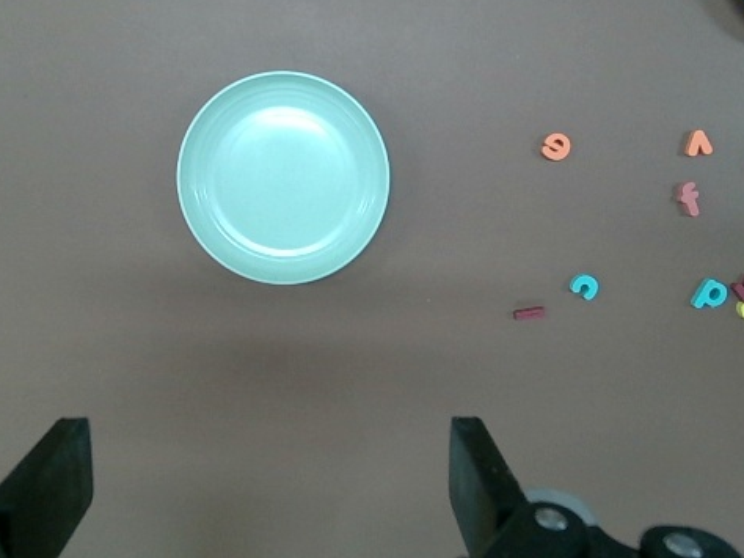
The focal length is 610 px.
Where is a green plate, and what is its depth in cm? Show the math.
Location: (283, 165)
Endpoints: (178, 178), (388, 178)
Size in pixels = 388 - 178 = 210 px
Physical size: about 19.5 cm
Distance = focal length * physical size / size in pixels = 610 * 19.5 / 210 = 56.6 cm
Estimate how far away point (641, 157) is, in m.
0.581
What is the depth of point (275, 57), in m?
0.577
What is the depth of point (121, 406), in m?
0.615
